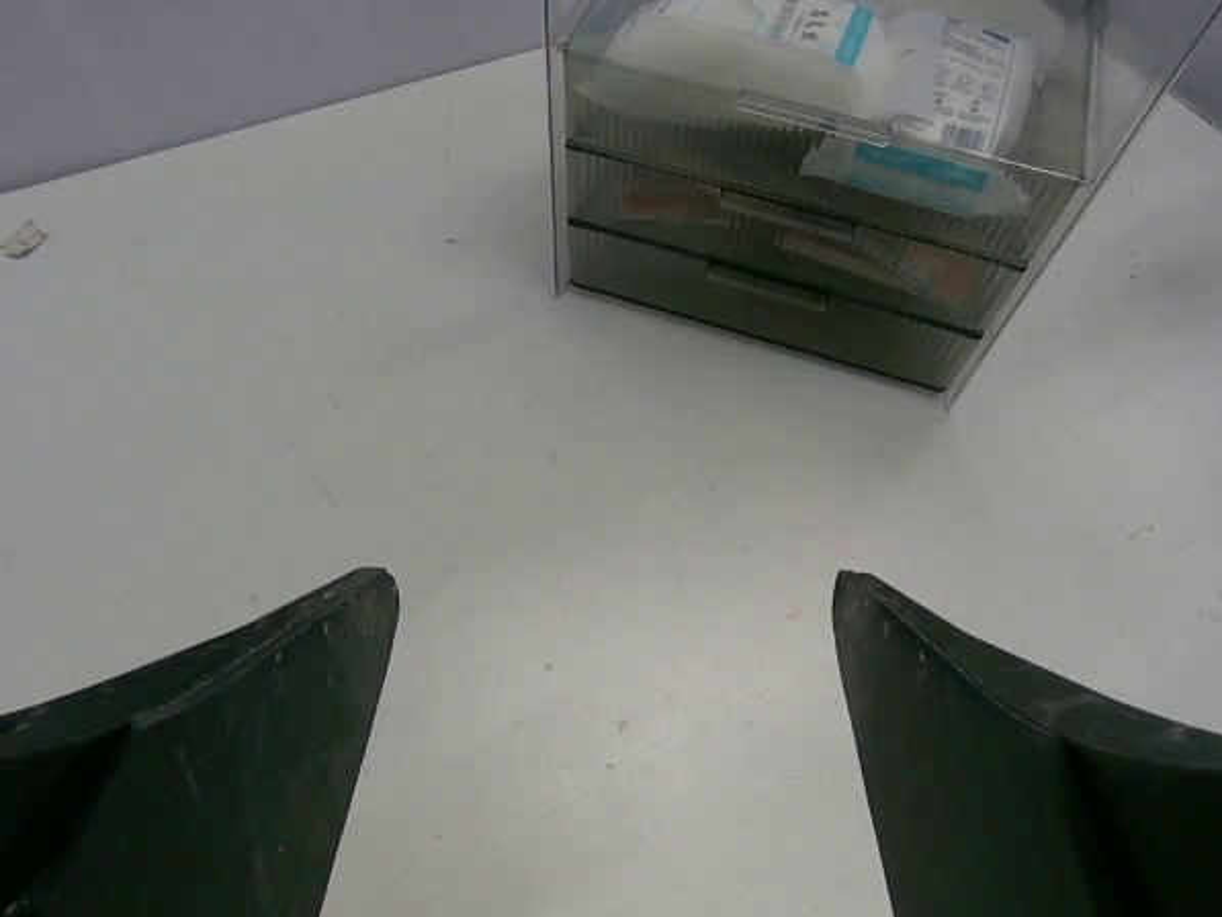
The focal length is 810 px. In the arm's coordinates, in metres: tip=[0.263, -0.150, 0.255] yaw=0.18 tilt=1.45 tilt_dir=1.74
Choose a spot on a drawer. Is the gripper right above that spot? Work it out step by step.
Drawer: pixel (770, 308)
Where the gripper would land: (589, 829)
Error right in the picture ≈ 0.094 m
Error up in the picture ≈ 0.278 m
Picture right, in the arm's axes = (cos(yaw), sin(yaw)) = (cos(0.18), sin(0.18)) = (0.984, 0.179)
Picture up, in the arm's axes = (-sin(yaw), cos(yaw)) = (-0.179, 0.984)
Move = error right × picture right + error up × picture up = 0.094 × (0.984, 0.179) + 0.278 × (-0.179, 0.984) = (0.043, 0.290) m
Goal = tip + move = (0.263, -0.150) + (0.043, 0.290) = (0.306, 0.140) m
Length of the move = √(0.043² + 0.290²) = 0.293 m
Lined up (within 0.02 m)? 0.293 ≥ 0.02, so no
